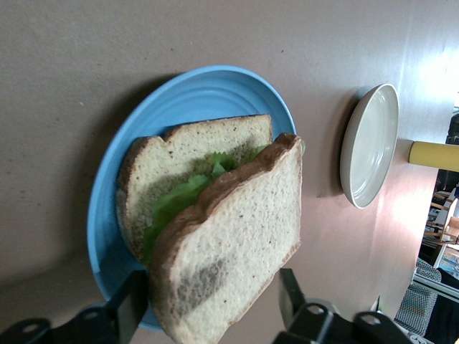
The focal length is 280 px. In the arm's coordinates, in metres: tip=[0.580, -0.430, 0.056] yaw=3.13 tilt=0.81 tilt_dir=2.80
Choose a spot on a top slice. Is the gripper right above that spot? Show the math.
Top slice: pixel (229, 251)
Spot straight below the gripper: (214, 280)
Offset right in the picture: about 0.013 m
Offset up in the picture: about 0.014 m
Picture right, in the arm's axes = (cos(yaw), sin(yaw)) = (cos(3.13), sin(3.13)) = (-1.000, 0.012)
Picture up, in the arm's axes = (-sin(yaw), cos(yaw)) = (-0.012, -1.000)
Move = offset right * picture right + offset up * picture up = 0.013 * (-1.000, 0.012) + 0.014 * (-0.012, -1.000) = (-0.013, -0.014) m
Goal = tip + move = (0.580, -0.430) + (-0.013, -0.014) = (0.567, -0.444) m
Length of the move = sqrt((-0.013)^2 + (-0.014)^2) = 0.019 m
Lined up (within 0.02 m)? 0.019 < 0.02, so yes
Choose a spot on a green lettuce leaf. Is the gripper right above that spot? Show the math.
Green lettuce leaf: pixel (180, 204)
Spot straight below the gripper: (214, 280)
Offset right in the picture: about 0.001 m
Offset up in the picture: about 0.040 m
Picture right, in the arm's axes = (cos(yaw), sin(yaw)) = (cos(3.13), sin(3.13)) = (-1.000, 0.012)
Picture up, in the arm's axes = (-sin(yaw), cos(yaw)) = (-0.012, -1.000)
Move = offset right * picture right + offset up * picture up = 0.001 * (-1.000, 0.012) + 0.040 * (-0.012, -1.000) = (-0.001, -0.040) m
Goal = tip + move = (0.580, -0.430) + (-0.001, -0.040) = (0.579, -0.470) m
Length of the move = sqrt((-0.001)^2 + (-0.040)^2) = 0.040 m
Lined up (within 0.02 m)? 0.040 >= 0.02, so no
